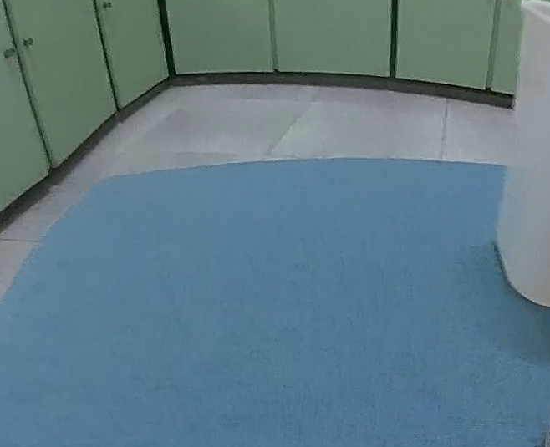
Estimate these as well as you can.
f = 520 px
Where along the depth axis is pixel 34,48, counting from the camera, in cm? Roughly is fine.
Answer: About 134 cm.
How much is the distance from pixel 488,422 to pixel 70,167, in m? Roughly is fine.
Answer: My estimate is 1.69 m.
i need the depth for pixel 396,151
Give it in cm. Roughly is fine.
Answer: About 154 cm from the camera.
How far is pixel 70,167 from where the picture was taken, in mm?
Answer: It's roughly 1658 mm from the lens.
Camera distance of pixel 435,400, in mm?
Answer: That's 196 mm.
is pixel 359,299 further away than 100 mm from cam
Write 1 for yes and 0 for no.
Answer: 1
